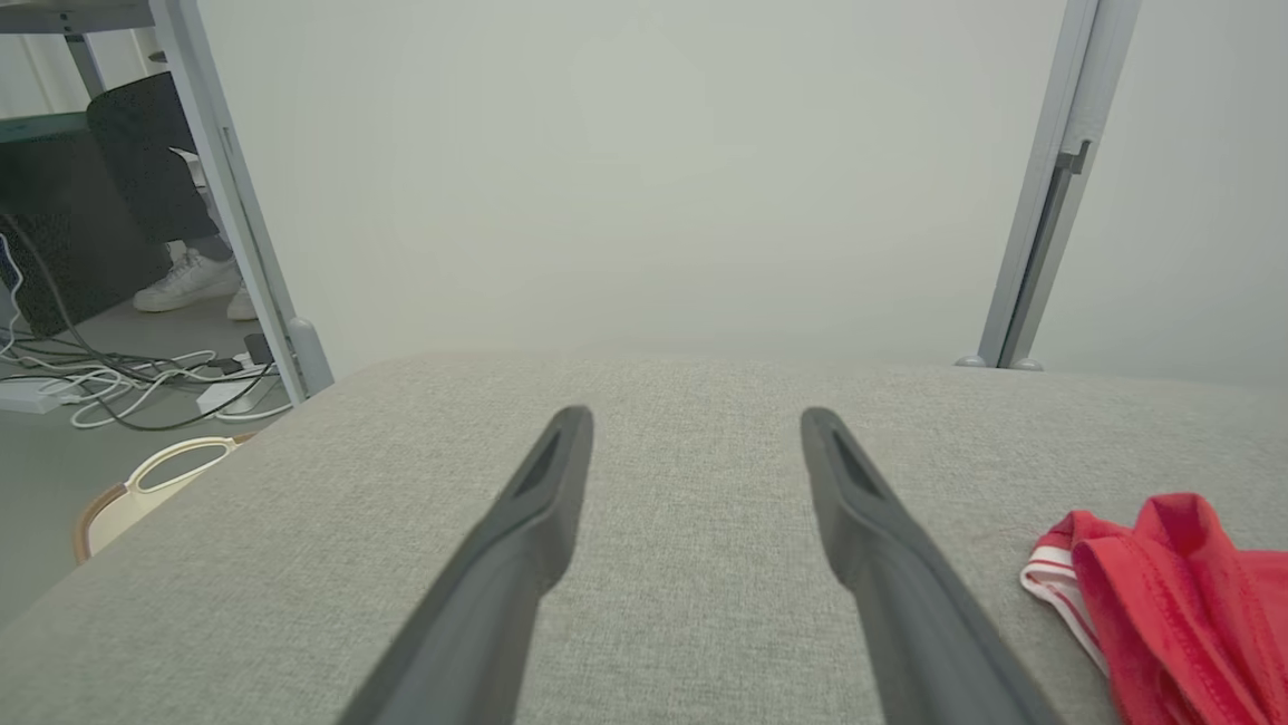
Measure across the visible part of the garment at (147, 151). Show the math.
True size ≈ 40.0 cm
Edge pixels: (124, 84), (178, 239)
Apparent size = sqrt((178 - 124)^2 + (239 - 84)^2) = 164 px
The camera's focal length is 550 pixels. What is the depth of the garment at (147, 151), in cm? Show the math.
Distance from the camera = focal length * true size / apparent size = 550 * 40.0 / 164 = 134.1 cm
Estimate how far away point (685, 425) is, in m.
0.34
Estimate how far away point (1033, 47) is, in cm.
54.4
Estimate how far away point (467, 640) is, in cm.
6.1
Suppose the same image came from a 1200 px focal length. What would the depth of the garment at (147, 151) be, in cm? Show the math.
Distance from the camera = focal length * true size / apparent size = 1200 * 40.0 / 164 = 292.7 cm
